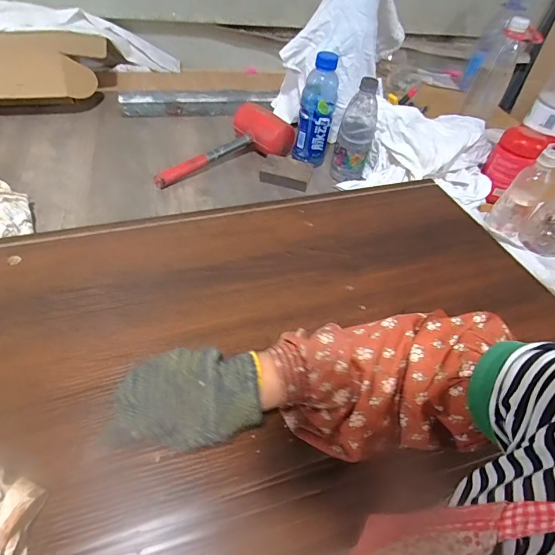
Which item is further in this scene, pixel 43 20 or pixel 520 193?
pixel 43 20

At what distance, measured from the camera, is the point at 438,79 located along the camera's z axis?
1.190 m

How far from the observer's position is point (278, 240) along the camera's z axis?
0.514 m

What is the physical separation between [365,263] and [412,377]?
212 mm

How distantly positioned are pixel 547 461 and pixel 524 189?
1.838 feet

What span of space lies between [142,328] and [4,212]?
1.131ft

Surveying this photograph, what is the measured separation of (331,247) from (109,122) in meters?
0.637

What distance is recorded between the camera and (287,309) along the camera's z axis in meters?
0.440

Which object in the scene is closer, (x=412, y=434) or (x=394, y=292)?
(x=412, y=434)

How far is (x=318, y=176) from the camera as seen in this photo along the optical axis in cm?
76.1

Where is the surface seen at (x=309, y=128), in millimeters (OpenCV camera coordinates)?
(60, -286, 738)

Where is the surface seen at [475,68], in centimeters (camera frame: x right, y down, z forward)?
(55.8, -58.7, 109.8)

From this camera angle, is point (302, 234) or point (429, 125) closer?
point (302, 234)

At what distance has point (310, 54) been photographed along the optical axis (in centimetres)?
77.8

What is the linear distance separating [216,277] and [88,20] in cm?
95.1

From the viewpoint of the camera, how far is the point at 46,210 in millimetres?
627

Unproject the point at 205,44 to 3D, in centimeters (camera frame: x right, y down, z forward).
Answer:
(-21.5, -69.0, 113.7)

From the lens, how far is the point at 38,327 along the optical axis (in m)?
0.395

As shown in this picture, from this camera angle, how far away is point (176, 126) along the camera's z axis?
865 millimetres

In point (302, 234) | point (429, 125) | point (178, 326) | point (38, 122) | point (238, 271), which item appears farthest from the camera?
point (38, 122)

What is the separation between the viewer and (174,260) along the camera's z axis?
468 millimetres

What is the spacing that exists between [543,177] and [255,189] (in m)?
0.488

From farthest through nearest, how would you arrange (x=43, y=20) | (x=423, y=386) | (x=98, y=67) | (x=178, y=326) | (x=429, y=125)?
(x=98, y=67)
(x=43, y=20)
(x=429, y=125)
(x=178, y=326)
(x=423, y=386)
